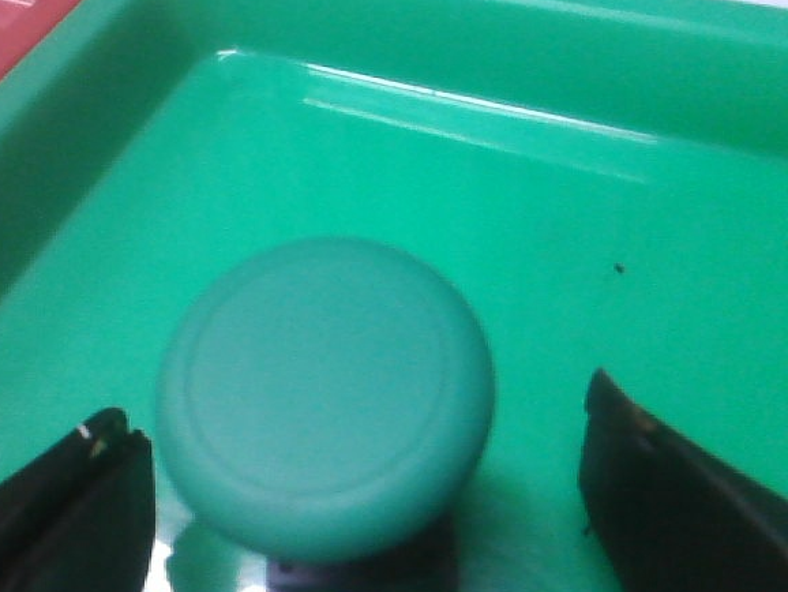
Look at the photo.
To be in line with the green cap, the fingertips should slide 0.5 cm left.
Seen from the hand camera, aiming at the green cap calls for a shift up.
